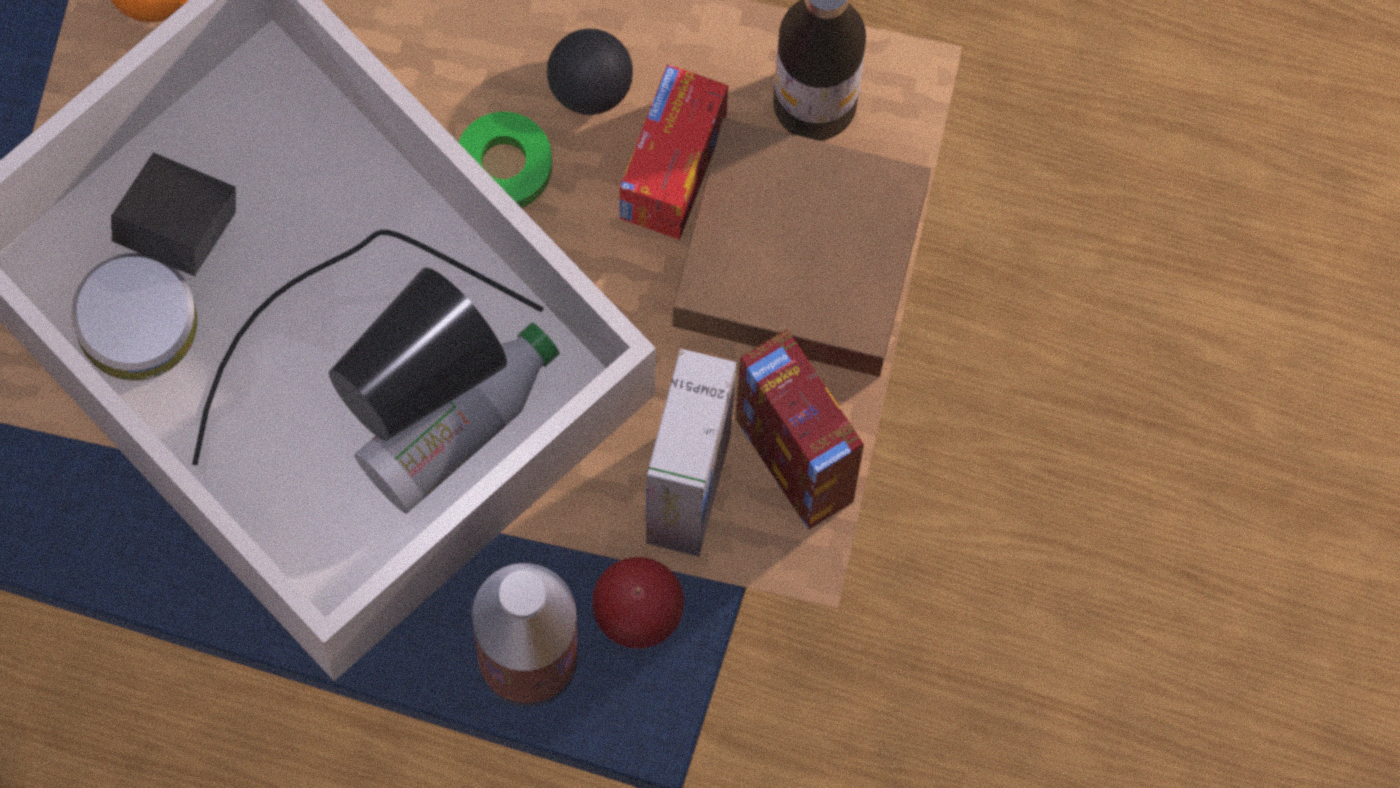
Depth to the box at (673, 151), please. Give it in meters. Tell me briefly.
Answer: It's roughly 3.5 m from the lens.
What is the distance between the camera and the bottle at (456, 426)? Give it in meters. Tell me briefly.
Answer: Close to 3.4 m.
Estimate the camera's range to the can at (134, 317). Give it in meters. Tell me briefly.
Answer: 3.5 m, roughly.
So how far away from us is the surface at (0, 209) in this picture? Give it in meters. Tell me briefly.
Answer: 3.4 m.
